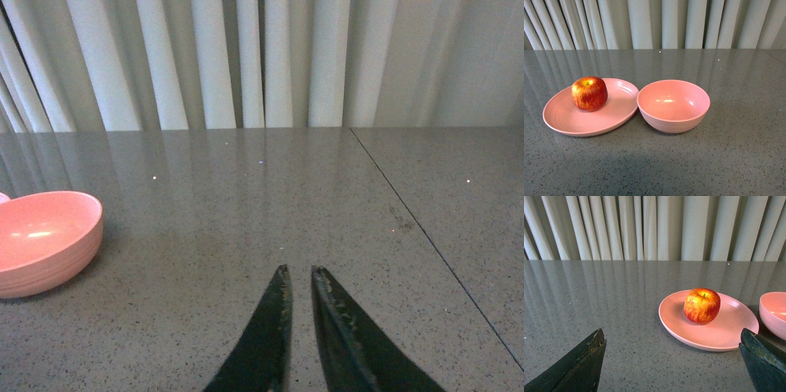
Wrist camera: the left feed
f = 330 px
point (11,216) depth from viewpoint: 35.1cm
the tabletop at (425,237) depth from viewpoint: 37.3cm
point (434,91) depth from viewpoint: 71.9cm
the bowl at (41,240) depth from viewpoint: 36.0cm
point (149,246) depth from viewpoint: 36.7cm
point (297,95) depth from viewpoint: 70.3cm
